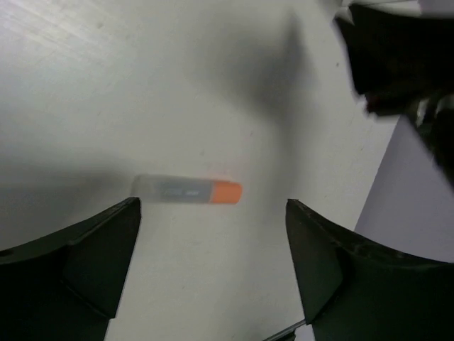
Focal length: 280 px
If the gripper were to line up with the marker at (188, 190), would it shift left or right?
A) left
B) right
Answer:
A) left
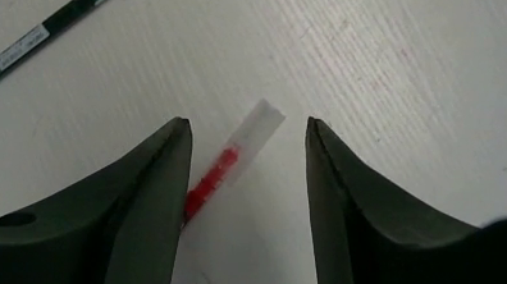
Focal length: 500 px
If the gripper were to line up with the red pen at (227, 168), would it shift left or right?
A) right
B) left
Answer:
B) left
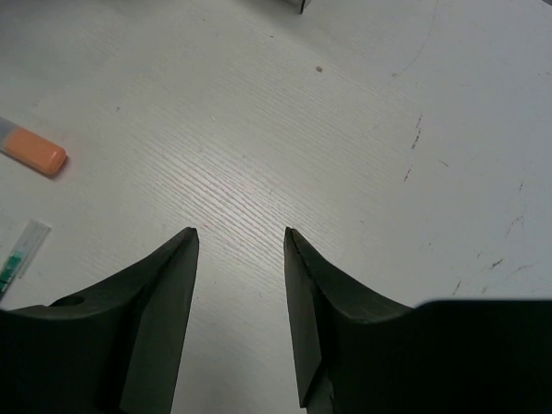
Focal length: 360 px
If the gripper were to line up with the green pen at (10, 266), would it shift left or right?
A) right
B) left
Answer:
B) left
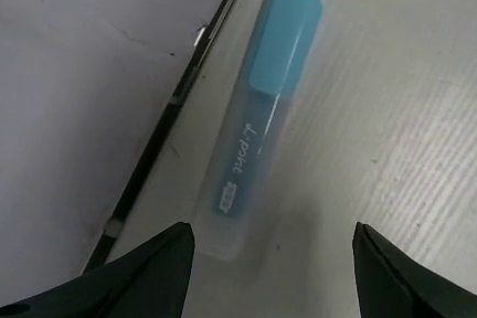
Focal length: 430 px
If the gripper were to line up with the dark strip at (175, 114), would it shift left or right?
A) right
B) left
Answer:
B) left
